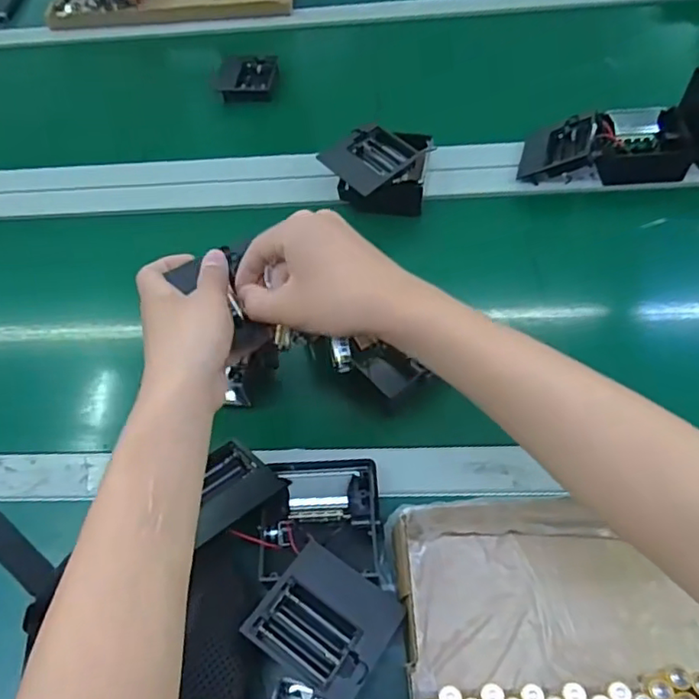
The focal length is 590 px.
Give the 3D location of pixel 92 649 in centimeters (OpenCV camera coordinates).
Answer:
(-12.8, 15.0, 28.9)

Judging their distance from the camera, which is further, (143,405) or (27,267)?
(27,267)

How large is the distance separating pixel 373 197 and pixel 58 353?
0.474 meters

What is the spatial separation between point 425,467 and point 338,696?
19.0cm

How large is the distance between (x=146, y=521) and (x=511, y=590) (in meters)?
0.270

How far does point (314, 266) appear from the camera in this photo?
39.6 centimetres

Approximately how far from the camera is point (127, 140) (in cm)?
121.2

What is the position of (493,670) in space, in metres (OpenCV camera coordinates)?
(0.100, 0.223, 0.416)

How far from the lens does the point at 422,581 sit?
44.2 centimetres

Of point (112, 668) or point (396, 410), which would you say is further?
point (396, 410)

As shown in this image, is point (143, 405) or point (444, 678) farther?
point (444, 678)

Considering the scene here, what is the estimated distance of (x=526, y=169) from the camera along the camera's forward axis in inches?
26.57

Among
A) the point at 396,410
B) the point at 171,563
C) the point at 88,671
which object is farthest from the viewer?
the point at 396,410

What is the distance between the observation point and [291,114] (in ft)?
3.999

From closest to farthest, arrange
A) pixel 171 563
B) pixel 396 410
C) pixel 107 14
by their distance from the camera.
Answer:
pixel 171 563
pixel 396 410
pixel 107 14

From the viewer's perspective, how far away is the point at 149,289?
0.436 metres

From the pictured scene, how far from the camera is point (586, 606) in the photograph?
433 mm

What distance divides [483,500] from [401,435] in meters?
0.171

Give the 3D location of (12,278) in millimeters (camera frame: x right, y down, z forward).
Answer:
(-579, -122, 993)

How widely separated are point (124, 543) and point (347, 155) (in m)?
0.464

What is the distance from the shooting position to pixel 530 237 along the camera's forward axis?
738mm

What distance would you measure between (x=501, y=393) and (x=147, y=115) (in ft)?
3.503

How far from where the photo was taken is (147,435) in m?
0.348
